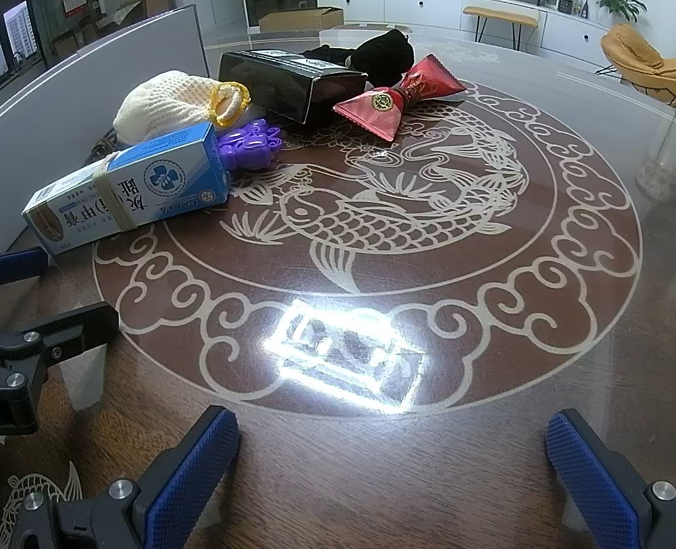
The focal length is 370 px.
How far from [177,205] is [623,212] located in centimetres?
27.0

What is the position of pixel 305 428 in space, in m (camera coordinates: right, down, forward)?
(-0.013, 0.053, 0.120)

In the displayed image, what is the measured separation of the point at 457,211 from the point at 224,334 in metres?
0.129

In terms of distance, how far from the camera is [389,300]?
15.2 cm

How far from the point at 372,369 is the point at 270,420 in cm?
4.2

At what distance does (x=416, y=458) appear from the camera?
10.9 centimetres

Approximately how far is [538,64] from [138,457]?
1.786 ft

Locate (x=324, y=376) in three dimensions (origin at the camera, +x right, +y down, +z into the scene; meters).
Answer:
(-0.006, 0.037, 0.133)

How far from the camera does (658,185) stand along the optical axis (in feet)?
0.644

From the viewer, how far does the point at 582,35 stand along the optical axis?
5.478 feet

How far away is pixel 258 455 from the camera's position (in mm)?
116

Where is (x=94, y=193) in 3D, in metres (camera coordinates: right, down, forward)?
(-0.144, -0.049, 0.179)

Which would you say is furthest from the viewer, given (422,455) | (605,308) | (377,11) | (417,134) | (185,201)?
(377,11)

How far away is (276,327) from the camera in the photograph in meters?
0.149

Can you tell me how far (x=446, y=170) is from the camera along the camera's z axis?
210 mm

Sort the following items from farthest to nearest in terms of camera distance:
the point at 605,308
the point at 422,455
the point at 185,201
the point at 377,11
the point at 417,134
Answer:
the point at 377,11, the point at 417,134, the point at 185,201, the point at 605,308, the point at 422,455

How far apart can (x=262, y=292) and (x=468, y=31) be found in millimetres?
2769

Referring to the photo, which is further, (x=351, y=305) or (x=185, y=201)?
(x=185, y=201)

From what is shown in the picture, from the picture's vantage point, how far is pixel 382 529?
0.311 feet

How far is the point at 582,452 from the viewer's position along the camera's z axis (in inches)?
3.01

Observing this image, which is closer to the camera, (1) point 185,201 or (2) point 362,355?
(2) point 362,355

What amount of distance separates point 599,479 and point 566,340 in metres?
0.075
